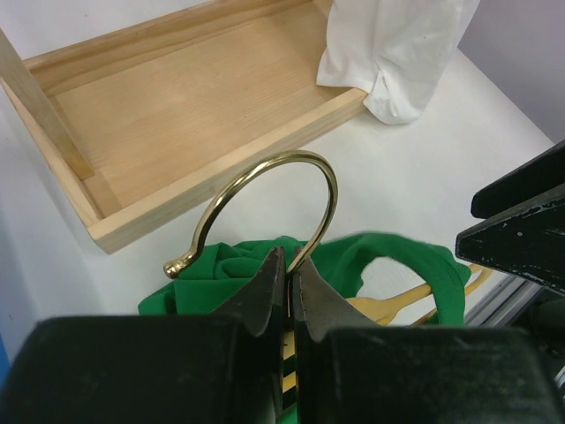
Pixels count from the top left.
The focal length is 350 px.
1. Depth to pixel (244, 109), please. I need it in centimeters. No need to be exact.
~47 cm
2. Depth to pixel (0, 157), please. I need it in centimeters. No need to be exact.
~39 cm
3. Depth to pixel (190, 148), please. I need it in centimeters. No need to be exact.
~43 cm
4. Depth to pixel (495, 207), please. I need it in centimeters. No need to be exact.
~17 cm
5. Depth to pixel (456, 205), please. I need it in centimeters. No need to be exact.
~47 cm
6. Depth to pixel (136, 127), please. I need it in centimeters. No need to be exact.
~43 cm
